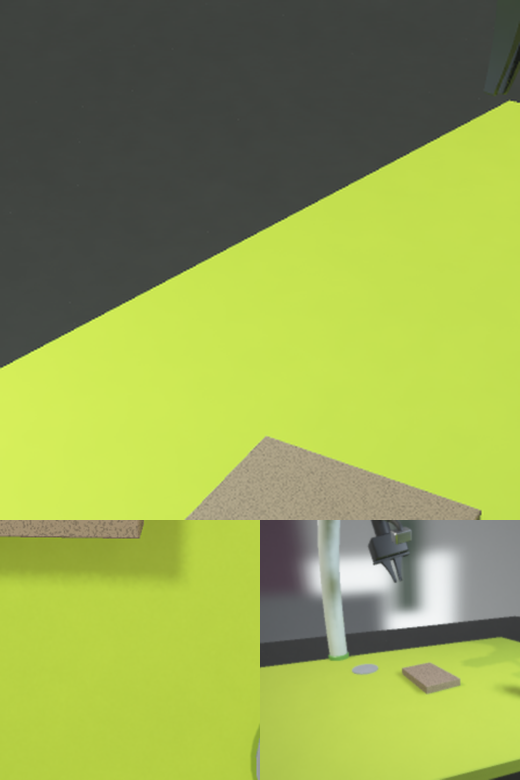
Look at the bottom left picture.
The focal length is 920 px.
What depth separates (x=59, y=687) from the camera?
17.23 inches

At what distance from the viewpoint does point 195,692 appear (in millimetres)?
432

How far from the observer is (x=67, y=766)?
17.93 inches

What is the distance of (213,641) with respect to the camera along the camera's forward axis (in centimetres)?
42.1

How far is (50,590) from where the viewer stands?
1.371 ft
